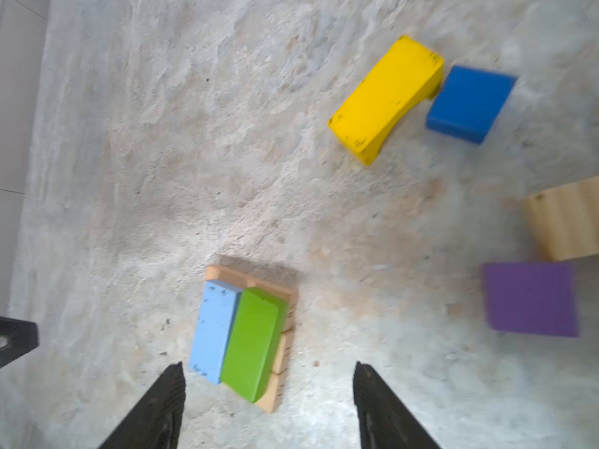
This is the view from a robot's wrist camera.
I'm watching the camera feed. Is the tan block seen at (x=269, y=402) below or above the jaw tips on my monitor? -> Below.
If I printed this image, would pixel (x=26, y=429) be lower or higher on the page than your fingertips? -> Lower.
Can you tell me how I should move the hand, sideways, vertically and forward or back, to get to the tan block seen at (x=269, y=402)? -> Right 3 mm; down 91 mm; forward 51 mm.
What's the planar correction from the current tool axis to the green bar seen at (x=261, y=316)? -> Left 2 mm; down 38 mm.
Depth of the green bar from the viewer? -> ~173 mm.
